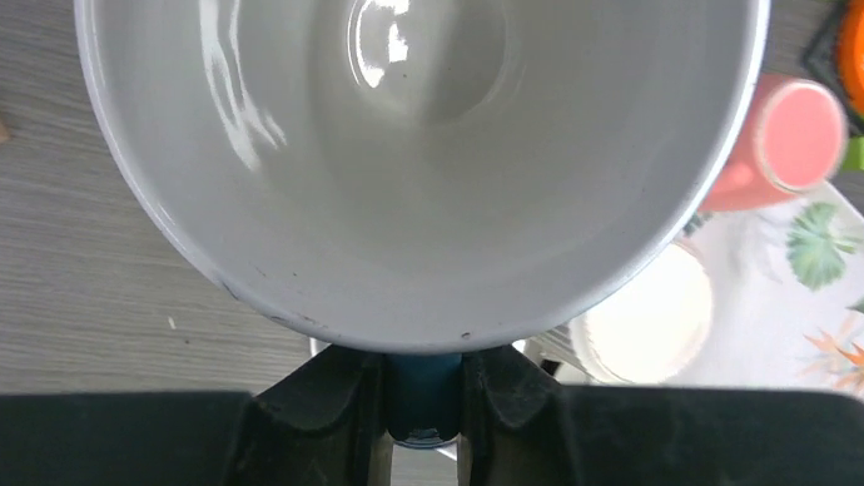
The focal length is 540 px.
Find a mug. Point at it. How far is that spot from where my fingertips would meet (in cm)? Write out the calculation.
Where the fingertips would meet: at (422, 308), depth ~ 14.9 cm
Mug: at (788, 155), depth ~ 26.8 cm
Forward = object depth - fingertip depth = 26.8 - 14.9 = 11.9 cm
Right of the fingertips ~ 18.1 cm
Down from the fingertips ~ -6.2 cm
Distance = sqrt(forward**2 + right**2 + down**2) = sqrt(11.9**2 + 18.1**2 + (-6.2)**2) = 22.5 cm
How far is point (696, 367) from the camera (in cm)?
39.8
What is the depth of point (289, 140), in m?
0.115
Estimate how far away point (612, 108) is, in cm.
10.3
